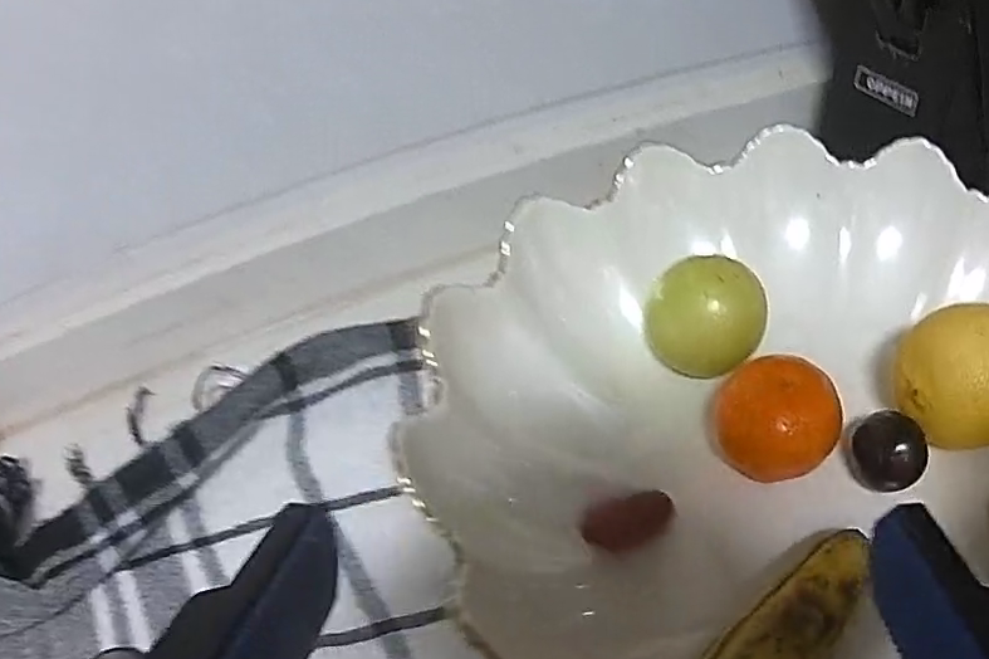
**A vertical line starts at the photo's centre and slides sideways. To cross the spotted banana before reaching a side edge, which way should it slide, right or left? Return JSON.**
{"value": "right"}

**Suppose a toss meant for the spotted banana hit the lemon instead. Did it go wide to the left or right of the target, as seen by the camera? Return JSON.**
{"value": "right"}

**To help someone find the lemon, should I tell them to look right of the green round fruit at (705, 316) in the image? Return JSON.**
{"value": "yes"}

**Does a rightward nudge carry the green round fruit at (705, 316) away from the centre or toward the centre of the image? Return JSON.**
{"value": "away from the centre"}

